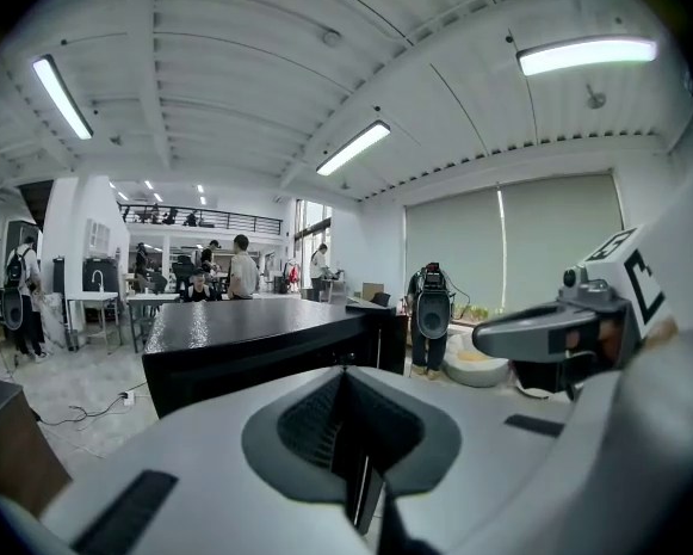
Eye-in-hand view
Please report the distance between the lens and point x=377, y=149. Measure in cm.
225cm

Figure out the depth difference between point x=438, y=186 and the closer point x=480, y=183
Measure in cm.
51cm

Camera distance of point x=263, y=186, in cm?
277cm

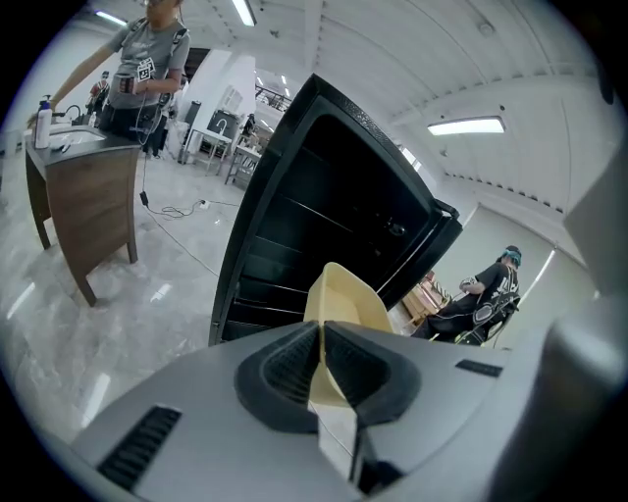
Please report the distance between the lens and point x=388, y=152. Measure in cm.
19cm

Figure out the depth difference between point x=209, y=176 and the closer point x=367, y=119
Measure in cm.
213cm

Camera distance of point x=420, y=206, in cm?
27cm

